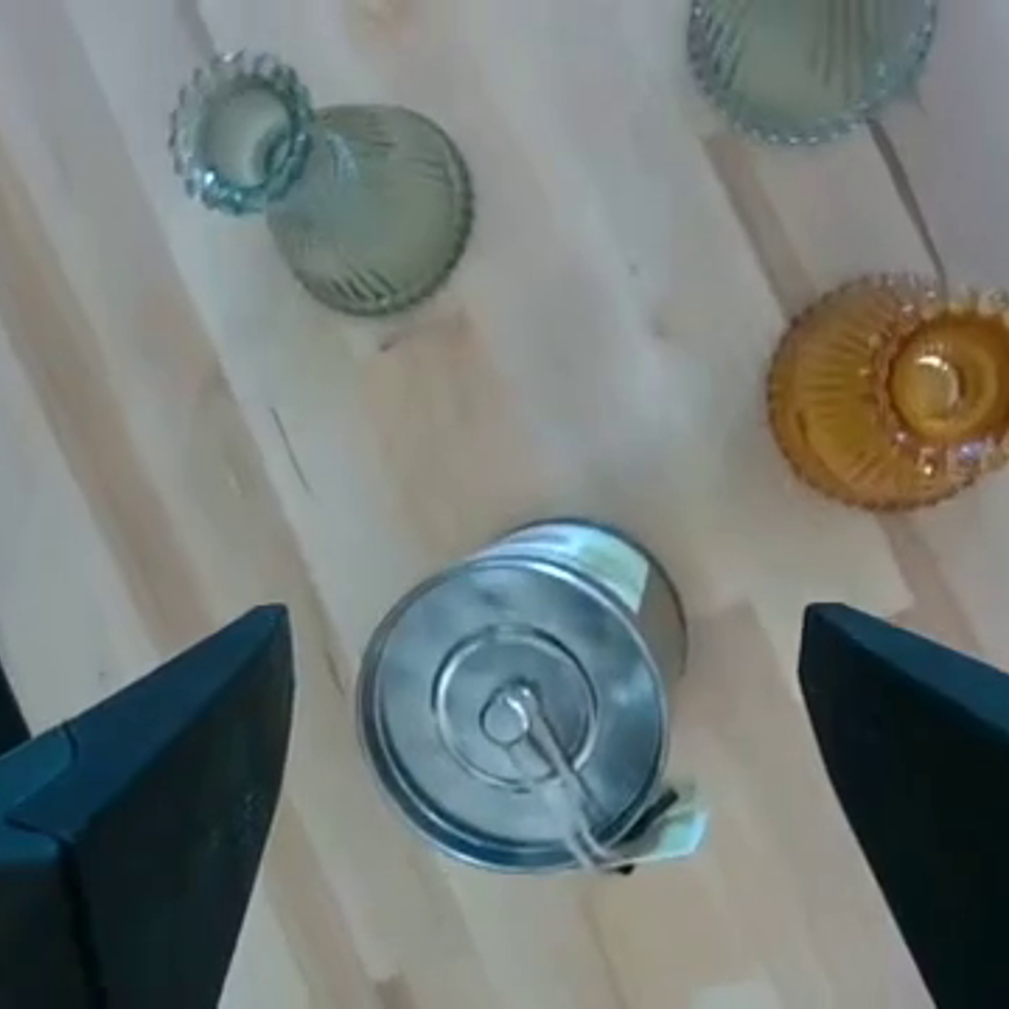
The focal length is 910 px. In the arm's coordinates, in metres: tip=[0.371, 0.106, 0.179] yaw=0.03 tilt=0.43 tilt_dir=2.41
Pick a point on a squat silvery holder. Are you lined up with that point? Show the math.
Squat silvery holder: at (517, 732)
Where the gripper would land: (706, 525)
Gap right in the picture ~ -0.033 m
Gap up in the picture ~ -0.040 m
Picture right, in the arm's axes = (cos(yaw), sin(yaw)) = (cos(0.03), sin(0.03)) = (1.000, 0.030)
Picture up, in the arm's axes = (-sin(yaw), cos(yaw)) = (-0.030, 1.000)
Move = gap right * picture right + gap up * picture up = -0.033 * (1.000, 0.030) + (-0.040) * (-0.030, 1.000) = (-0.032, -0.041) m
New position = tip + move = (0.371, 0.106) + (-0.032, -0.041) = (0.339, 0.065) m
Distance to move = sqrt((-0.032)**2 + (-0.041)**2) = 0.052 m
Lined up (within 0.02 m)? 0.052 >= 0.02, so no
